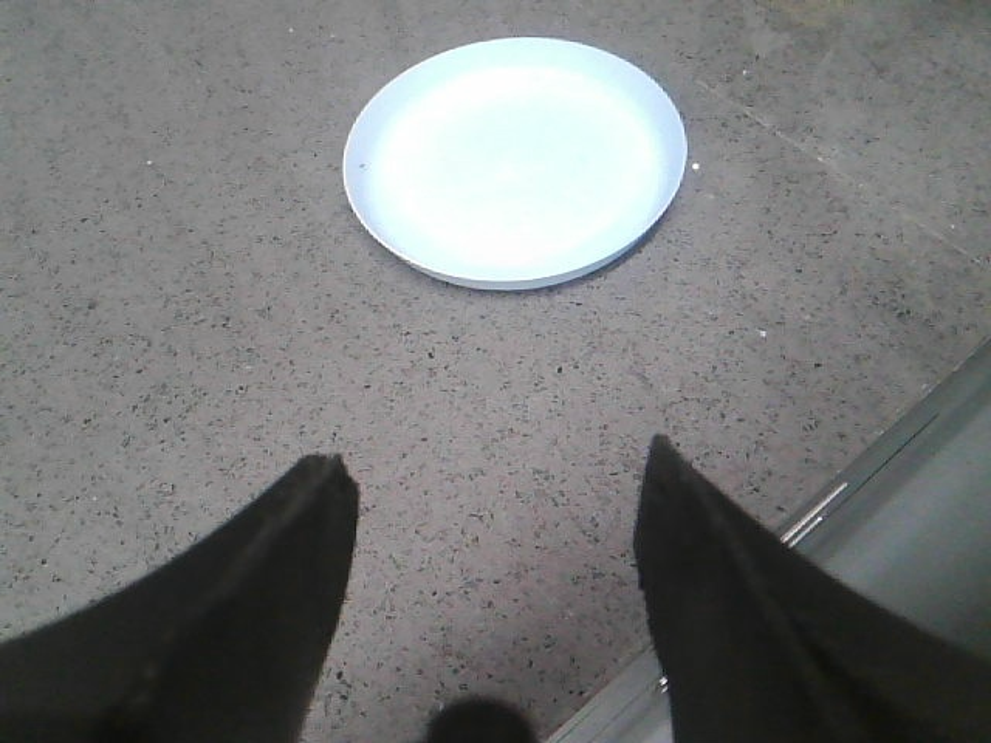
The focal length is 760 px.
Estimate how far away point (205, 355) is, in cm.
37.3
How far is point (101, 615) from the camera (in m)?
0.073
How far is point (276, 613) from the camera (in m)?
0.090
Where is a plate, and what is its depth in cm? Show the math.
Position in the image: (511, 163)
Edge pixels: (344, 164), (683, 164)
Size in pixels = 683 − 344 = 339 px
Physical size ≈ 18.2 cm
Distance = focal length × physical size ÷ size in pixels = 760 × 18.2 ÷ 339 = 40.8 cm
